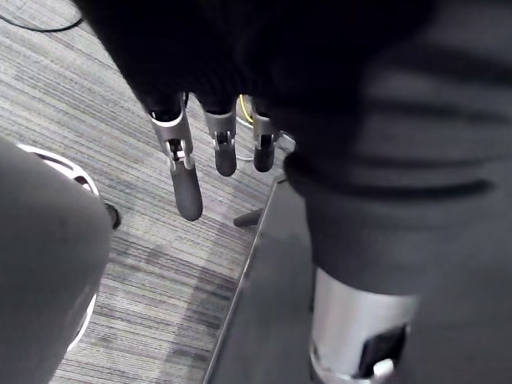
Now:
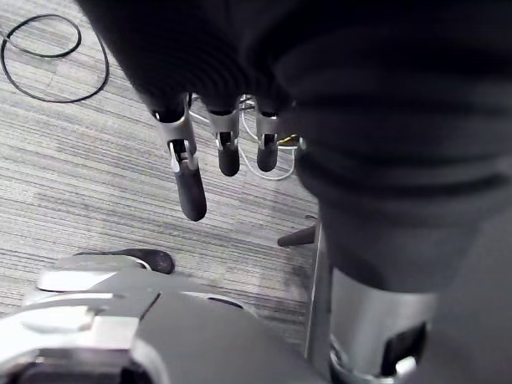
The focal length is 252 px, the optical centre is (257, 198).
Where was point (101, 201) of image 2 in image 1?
[52, 141]
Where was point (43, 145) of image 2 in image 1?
[1, 69]
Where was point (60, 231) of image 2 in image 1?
hidden
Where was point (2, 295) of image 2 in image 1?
out of view
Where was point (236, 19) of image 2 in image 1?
on the gripper
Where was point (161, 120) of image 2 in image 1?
on the gripper
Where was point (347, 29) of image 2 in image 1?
on the gripper
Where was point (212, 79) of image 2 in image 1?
on the gripper
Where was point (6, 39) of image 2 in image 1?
out of view
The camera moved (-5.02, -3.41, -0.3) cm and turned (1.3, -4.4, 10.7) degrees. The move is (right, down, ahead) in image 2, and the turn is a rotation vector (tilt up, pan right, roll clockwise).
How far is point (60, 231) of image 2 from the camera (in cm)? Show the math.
Same point in image 1: hidden, so can't triangulate
Depth ≈ 50.5 cm
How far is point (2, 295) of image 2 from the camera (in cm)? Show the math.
Same point in image 1: out of view, so can't triangulate
Depth ≈ 45.9 cm
